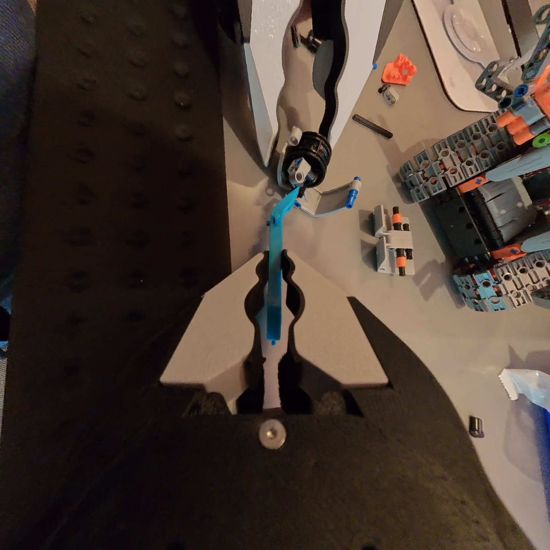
| foreground pick, point (253, 19) vs point (309, 68) | point (253, 19) |
| camera depth of point (398, 340) | 7.6 centimeters |
| range to point (127, 263) | 11.6 centimeters |
